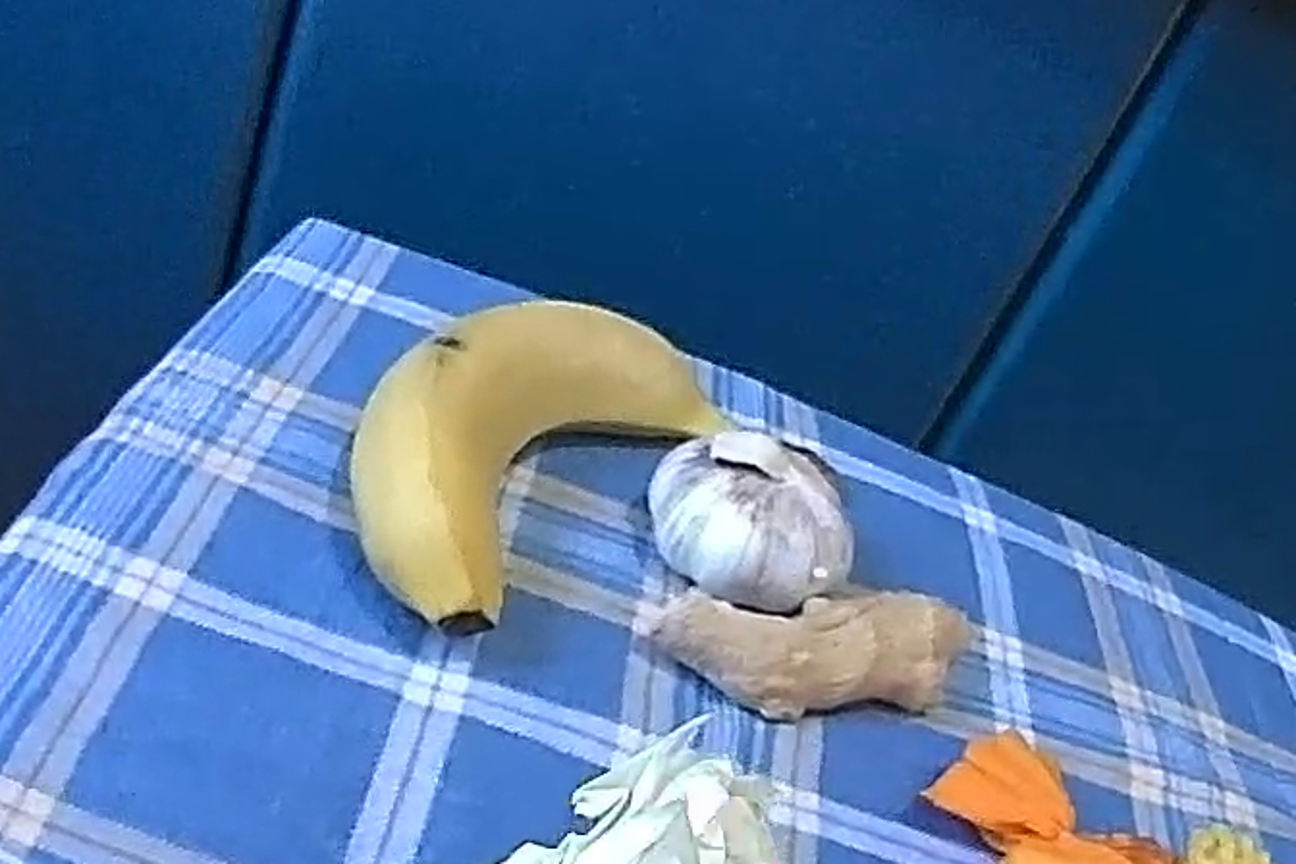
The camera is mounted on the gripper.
If a loop walks image rows from top to bottom, which of the banana or the garlic bulb does it hit first?
the banana

If a robot used the banana's position as its estimate of where the garlic bulb is, which way would that estimate be off in the image, right or left?
left

Which way does the garlic bulb slide in the picture if it's pulled away from the banana, left or right?
right

